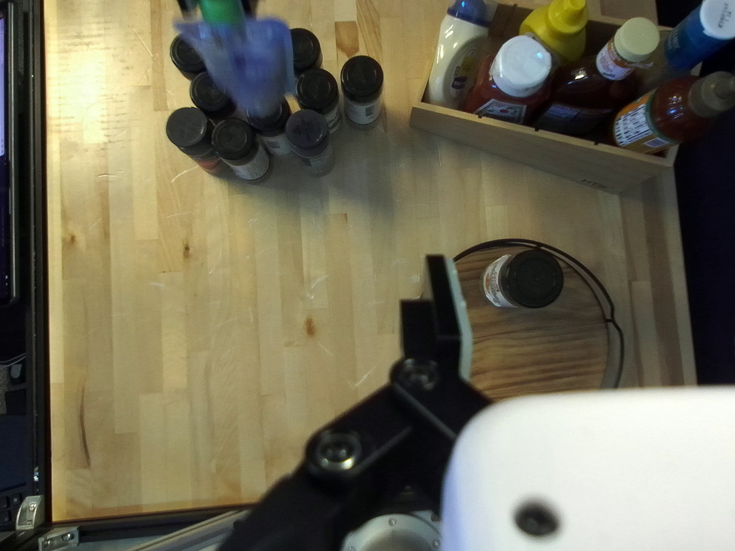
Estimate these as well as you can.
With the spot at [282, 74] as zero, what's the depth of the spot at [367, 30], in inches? 8.8 inches
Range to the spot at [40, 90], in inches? 25.9 inches
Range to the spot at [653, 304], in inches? 25.2 inches
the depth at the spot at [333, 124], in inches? 24.0 inches
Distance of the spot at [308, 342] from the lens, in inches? 25.2 inches
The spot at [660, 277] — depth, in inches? 25.3 inches
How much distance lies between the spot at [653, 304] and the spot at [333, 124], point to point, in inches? 17.2 inches
